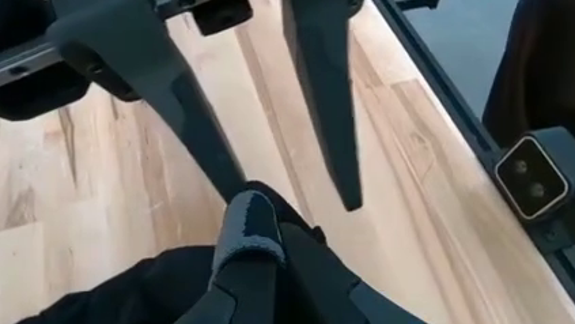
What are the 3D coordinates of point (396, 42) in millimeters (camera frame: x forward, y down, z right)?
(411, -107, 96)

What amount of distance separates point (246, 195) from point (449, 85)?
313 millimetres

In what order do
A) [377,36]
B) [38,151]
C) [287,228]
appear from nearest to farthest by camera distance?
[287,228]
[38,151]
[377,36]

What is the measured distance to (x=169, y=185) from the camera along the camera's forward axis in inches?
12.30

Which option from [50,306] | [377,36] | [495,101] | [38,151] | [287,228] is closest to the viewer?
[287,228]

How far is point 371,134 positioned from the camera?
0.351m

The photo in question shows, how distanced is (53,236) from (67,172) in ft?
0.170

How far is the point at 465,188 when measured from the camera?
32.9 centimetres

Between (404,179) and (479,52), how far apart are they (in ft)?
3.974

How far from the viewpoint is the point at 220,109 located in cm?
35.6

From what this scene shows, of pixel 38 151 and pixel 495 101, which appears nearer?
pixel 38 151

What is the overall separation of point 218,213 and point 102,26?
0.202m

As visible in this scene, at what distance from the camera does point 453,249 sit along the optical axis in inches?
11.86

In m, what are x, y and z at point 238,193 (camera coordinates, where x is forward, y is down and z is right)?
(0.123, 0.009, -0.014)

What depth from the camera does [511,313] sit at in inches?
11.04

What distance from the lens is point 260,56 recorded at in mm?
393

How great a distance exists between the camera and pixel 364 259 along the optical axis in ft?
0.960

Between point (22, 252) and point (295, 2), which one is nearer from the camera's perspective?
point (295, 2)

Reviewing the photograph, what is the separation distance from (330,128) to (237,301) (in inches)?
2.77

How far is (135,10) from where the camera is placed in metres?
0.115

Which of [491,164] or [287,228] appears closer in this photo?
[287,228]

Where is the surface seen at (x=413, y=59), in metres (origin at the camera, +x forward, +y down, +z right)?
(0.401, -0.090, 0.109)

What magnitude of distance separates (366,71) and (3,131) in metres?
0.305
